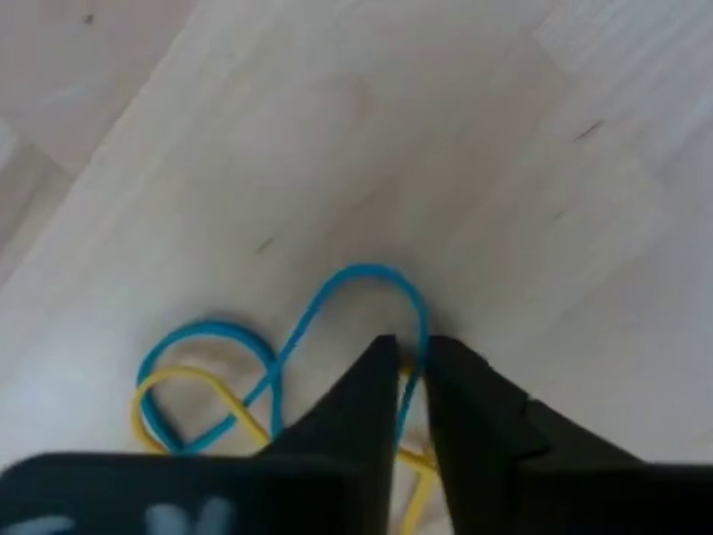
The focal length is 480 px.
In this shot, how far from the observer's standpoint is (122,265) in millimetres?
103

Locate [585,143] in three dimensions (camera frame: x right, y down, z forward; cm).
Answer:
(4.2, -2.3, 8.8)

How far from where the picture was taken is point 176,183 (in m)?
0.10

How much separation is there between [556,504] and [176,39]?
92 millimetres

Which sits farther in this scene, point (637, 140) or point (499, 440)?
point (637, 140)

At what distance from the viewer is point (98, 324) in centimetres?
10.8

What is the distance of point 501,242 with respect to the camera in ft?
0.31

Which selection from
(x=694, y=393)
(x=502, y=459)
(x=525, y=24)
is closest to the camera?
(x=502, y=459)

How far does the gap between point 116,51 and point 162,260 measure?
0.135ft

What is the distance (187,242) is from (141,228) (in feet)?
0.03

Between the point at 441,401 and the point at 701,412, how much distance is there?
64mm

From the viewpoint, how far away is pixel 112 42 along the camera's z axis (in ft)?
0.29

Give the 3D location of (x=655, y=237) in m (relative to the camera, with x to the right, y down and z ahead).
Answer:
(0.058, -0.006, 0.093)

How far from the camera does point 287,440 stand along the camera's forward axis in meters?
0.06

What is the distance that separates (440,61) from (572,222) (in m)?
0.04

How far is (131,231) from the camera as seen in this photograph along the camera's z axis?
10.0cm

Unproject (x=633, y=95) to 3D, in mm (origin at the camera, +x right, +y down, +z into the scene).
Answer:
(49, -30, 85)

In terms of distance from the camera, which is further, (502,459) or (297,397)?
(297,397)

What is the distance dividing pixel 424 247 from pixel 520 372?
0.04m

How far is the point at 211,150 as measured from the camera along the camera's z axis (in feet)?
0.31

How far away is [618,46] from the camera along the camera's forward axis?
0.272 ft

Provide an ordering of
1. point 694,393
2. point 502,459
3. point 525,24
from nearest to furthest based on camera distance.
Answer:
point 502,459, point 525,24, point 694,393
